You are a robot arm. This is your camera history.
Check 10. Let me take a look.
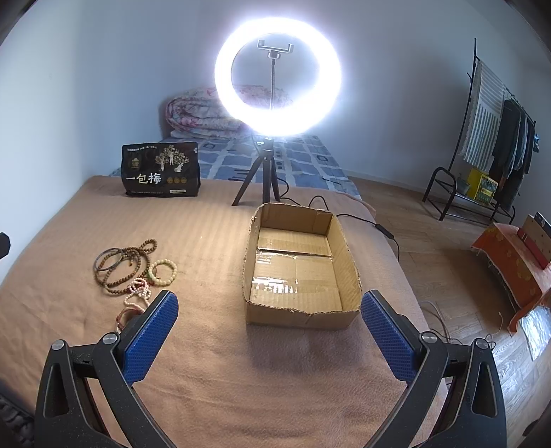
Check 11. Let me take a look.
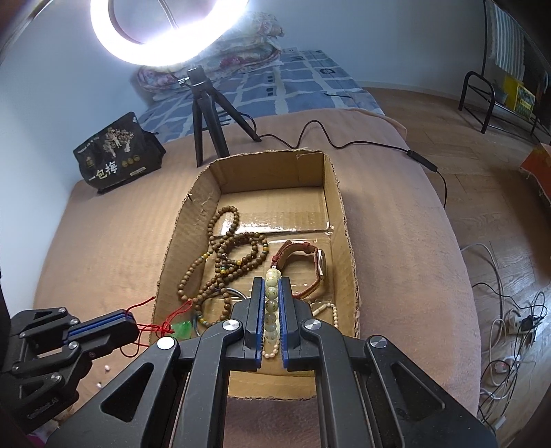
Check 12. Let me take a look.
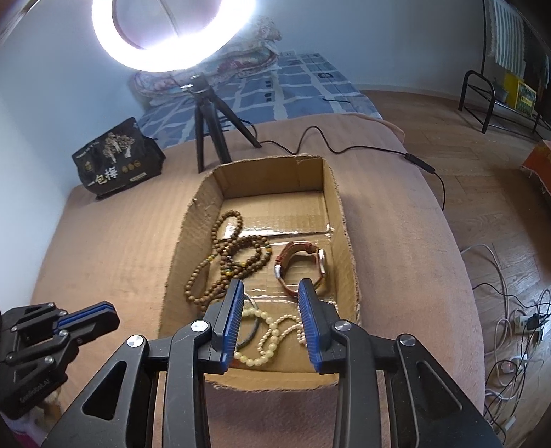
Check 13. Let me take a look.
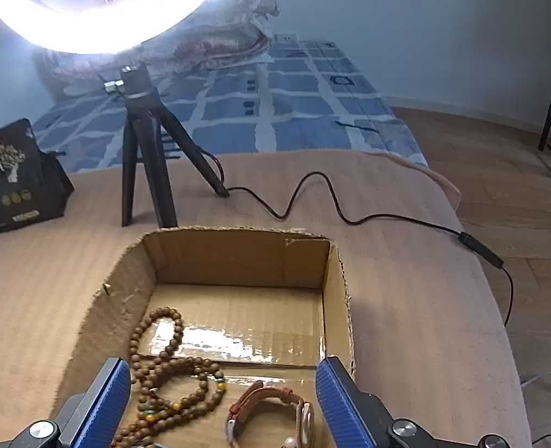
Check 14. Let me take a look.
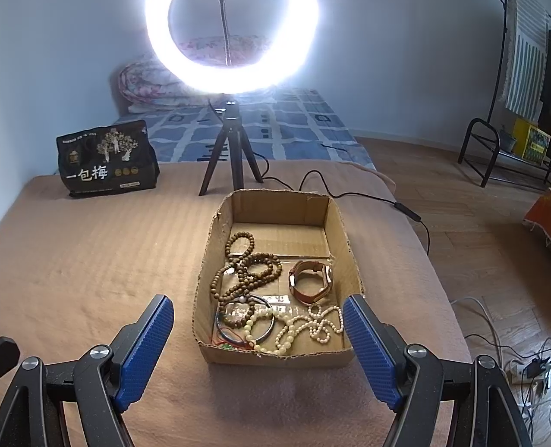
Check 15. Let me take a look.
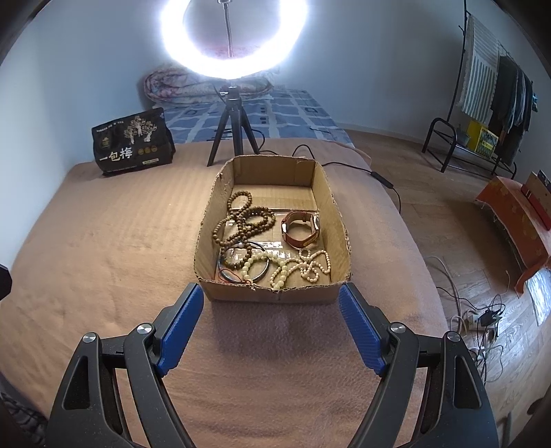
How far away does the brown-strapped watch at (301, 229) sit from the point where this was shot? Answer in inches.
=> 13.1 in
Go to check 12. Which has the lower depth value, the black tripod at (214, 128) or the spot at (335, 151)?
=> the black tripod at (214, 128)
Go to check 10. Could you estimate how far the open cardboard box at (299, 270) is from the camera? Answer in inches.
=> 15.8 in
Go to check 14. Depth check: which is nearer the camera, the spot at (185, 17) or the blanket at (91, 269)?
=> the blanket at (91, 269)
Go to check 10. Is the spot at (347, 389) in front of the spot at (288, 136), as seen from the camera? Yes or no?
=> yes
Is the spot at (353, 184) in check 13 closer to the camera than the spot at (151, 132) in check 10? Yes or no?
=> yes
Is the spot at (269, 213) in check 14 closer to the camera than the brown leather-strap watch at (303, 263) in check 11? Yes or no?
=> no
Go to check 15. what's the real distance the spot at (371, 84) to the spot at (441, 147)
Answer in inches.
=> 38.7 in
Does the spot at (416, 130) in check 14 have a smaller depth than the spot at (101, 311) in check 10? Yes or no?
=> no
